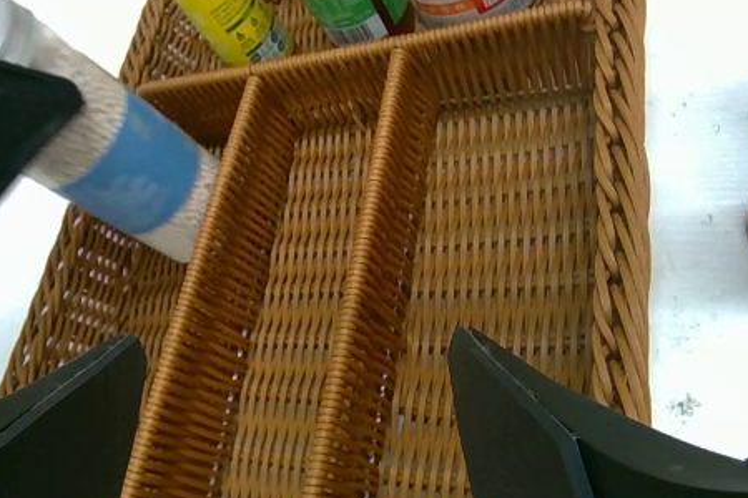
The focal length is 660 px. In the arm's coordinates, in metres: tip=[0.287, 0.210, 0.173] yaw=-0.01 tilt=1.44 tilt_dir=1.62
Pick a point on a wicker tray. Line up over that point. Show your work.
Wicker tray: pixel (434, 181)
Going straight down, the gripper lands at: (478, 478)
Offset right in the picture: about 0.001 m
Offset up in the picture: about 0.143 m
Picture right, in the arm's axes = (cos(yaw), sin(yaw)) = (cos(-0.01), sin(-0.01)) = (1.000, -0.010)
Picture up, in the arm's axes = (-sin(yaw), cos(yaw)) = (0.010, 1.000)
Move = offset right * picture right + offset up * picture up = 0.001 * (1.000, -0.010) + 0.143 * (0.010, 1.000) = (0.002, 0.143) m
New position = tip + move = (0.287, 0.210) + (0.002, 0.143) = (0.289, 0.353) m
Distance to move = sqrt(0.002^2 + 0.143^2) = 0.143 m
Lined up already (within 0.02 m)? 0.143 >= 0.02, so no
